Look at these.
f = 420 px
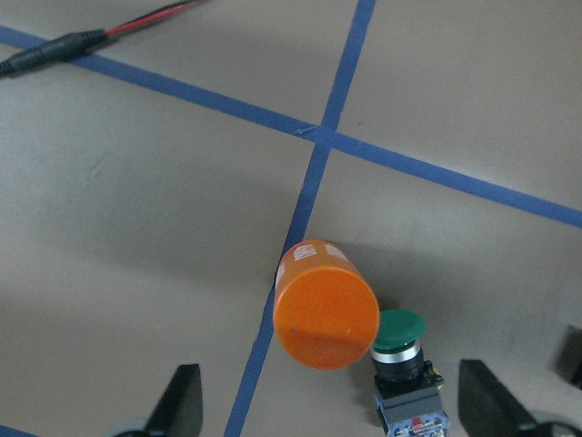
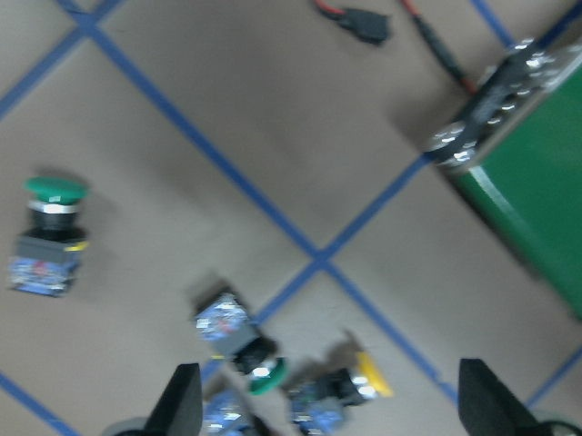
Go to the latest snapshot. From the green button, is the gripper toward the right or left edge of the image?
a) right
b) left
a
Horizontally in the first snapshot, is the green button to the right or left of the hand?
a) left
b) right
b
